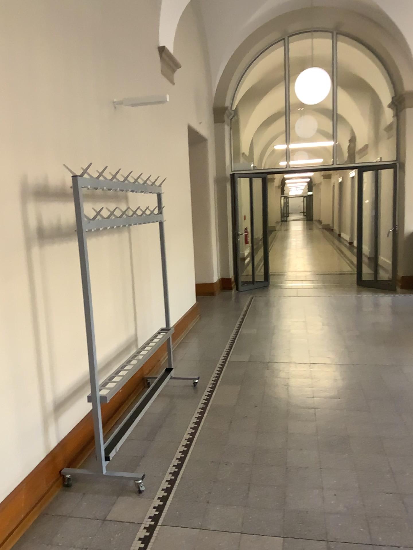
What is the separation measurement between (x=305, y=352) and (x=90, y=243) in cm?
253

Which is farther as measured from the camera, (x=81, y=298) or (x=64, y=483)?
(x=64, y=483)

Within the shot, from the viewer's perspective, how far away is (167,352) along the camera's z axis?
4.62m

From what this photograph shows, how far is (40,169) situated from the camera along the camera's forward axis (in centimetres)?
255

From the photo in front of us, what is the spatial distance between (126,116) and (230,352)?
2526 mm

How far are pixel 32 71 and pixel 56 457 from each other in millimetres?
2168

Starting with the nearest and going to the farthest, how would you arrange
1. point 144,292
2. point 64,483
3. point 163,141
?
1. point 64,483
2. point 144,292
3. point 163,141

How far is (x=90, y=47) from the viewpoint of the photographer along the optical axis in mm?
3225

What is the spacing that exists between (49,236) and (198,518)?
68.1 inches

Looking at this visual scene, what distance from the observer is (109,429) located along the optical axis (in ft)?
10.5

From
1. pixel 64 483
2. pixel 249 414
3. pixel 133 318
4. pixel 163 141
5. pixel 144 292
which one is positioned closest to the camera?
pixel 64 483

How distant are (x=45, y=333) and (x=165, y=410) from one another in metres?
1.34

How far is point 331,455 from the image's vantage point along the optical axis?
2801 mm

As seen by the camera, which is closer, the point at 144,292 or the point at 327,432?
the point at 327,432

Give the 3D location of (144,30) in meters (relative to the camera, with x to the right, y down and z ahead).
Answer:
(-0.60, -2.32, 4.42)

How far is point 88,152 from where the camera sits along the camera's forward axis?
3.15 meters

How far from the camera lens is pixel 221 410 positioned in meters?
3.51

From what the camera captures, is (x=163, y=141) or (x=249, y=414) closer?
(x=249, y=414)

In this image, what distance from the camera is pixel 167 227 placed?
4992 mm

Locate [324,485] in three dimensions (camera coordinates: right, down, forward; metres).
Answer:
(0.66, 1.19, 2.51)

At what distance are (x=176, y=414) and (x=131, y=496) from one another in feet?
3.26

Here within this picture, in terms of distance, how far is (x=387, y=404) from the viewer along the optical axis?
346cm

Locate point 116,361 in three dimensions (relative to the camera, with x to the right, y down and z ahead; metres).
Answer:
(-0.70, 0.72, 3.58)
